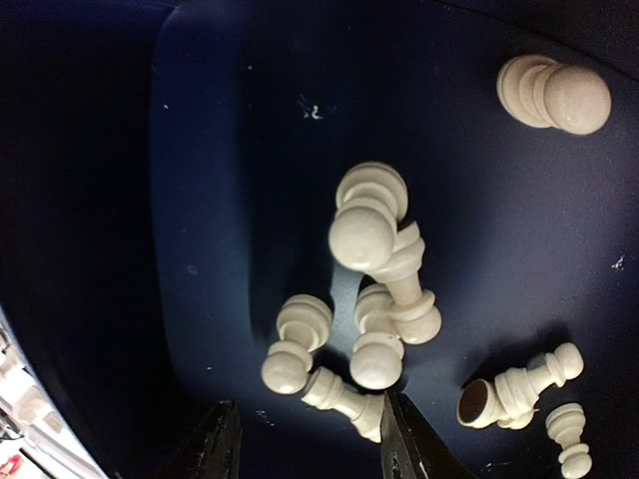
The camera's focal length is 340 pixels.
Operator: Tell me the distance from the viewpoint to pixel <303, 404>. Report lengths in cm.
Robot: around 12.3 cm
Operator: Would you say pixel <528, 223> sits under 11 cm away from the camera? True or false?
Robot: true
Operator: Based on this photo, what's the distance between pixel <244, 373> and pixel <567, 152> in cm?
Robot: around 12.5 cm
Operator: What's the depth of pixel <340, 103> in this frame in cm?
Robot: around 7.2 cm
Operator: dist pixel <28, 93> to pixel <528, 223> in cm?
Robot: around 11.0 cm
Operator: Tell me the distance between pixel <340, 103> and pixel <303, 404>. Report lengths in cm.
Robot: around 10.7 cm
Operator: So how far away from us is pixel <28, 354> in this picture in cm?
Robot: around 5.4 cm
